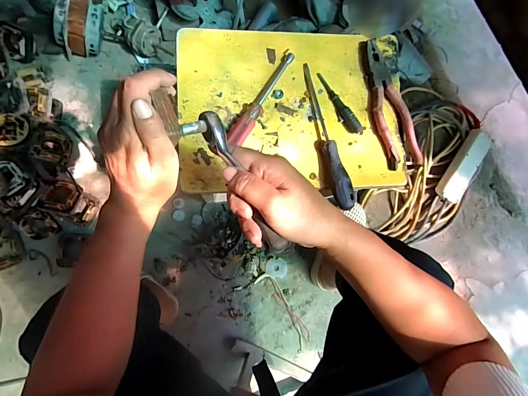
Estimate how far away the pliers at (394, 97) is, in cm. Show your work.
Opposite edges: (374, 39), (416, 164)
Actual span across the line of sight ≈ 19.6 cm
Apparent span = √((416 − 374)² + (164 − 39)²) = 132 px
Focal length ≈ 310 px
Depth = focal length × actual span ÷ apparent span = 310 × 19.6 ÷ 132 = 46.0 cm
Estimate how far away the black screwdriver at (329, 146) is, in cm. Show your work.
Opposite edges: (303, 63), (351, 209)
Actual span across the line of sight ≈ 21.9 cm
Apparent span = √((351 − 303)² + (209 − 63)²) = 154 px
Depth = focal length × actual span ÷ apparent span = 310 × 21.9 ÷ 154 = 44.1 cm
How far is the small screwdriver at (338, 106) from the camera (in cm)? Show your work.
Opposite edges: (316, 74), (360, 134)
Actual span across the line of sight ≈ 11.0 cm
Apparent span = √((360 − 316)² + (134 − 74)²) = 74 px
Depth = focal length × actual span ÷ apparent span = 310 × 11.0 ÷ 74 = 46.1 cm
